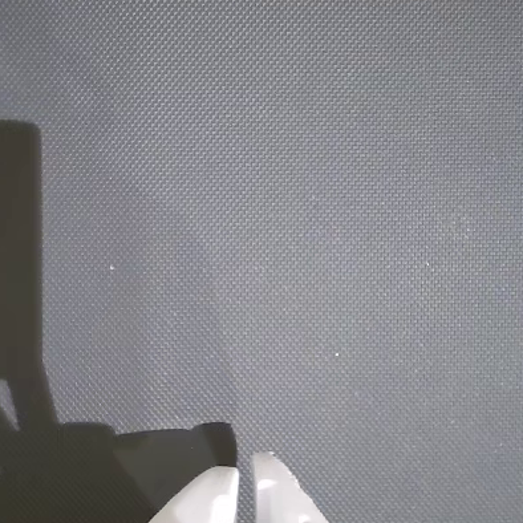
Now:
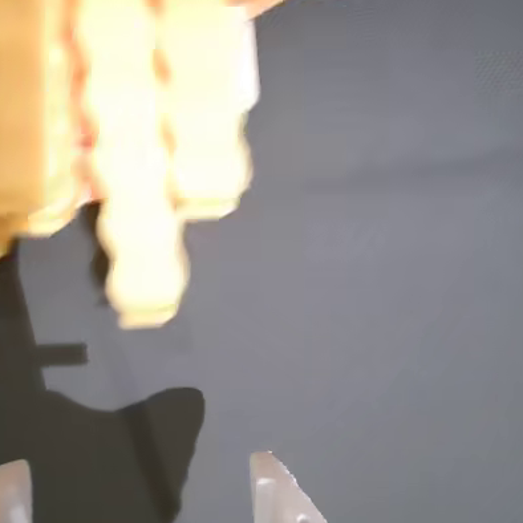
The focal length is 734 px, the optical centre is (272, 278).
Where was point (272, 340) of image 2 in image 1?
[491, 47]
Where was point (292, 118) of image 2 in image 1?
out of view
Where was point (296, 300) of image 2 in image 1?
[514, 17]
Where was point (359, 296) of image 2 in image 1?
out of view
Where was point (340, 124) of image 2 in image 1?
out of view
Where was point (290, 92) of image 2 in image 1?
out of view
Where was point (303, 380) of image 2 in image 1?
[517, 93]
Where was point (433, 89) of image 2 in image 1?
out of view
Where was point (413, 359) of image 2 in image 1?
out of view
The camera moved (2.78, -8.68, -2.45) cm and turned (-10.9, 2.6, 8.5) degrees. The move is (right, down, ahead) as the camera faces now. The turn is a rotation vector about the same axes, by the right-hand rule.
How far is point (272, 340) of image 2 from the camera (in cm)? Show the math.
In image 1: (491, 47)
Lens distortion: too large to triangulate
Depth ≈ 14.5 cm
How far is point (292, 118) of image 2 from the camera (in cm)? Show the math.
In image 1: out of view, so can't triangulate
Depth ≈ 13.7 cm
